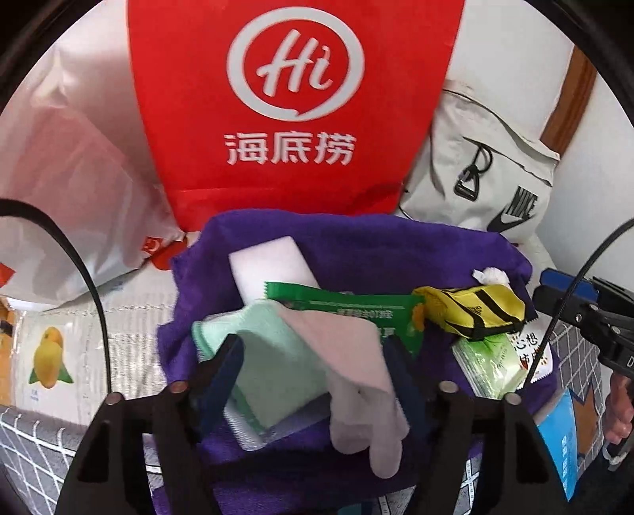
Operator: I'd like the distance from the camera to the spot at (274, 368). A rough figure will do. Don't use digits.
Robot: Eleven centimetres
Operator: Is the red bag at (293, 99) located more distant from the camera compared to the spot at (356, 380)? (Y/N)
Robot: Y
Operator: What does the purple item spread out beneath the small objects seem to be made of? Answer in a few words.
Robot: Soft fabric
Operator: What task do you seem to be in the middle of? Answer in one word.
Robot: Tidying
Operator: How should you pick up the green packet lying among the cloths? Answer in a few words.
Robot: Grip it gently, without squeezing
